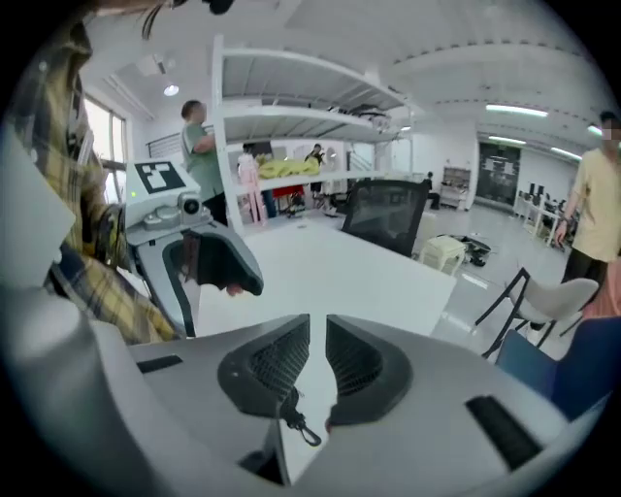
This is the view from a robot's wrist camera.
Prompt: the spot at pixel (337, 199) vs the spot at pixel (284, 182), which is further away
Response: The spot at pixel (337, 199)

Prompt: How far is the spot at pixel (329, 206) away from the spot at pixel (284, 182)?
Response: 23.6 in

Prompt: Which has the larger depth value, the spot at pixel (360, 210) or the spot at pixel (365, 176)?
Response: The spot at pixel (365, 176)

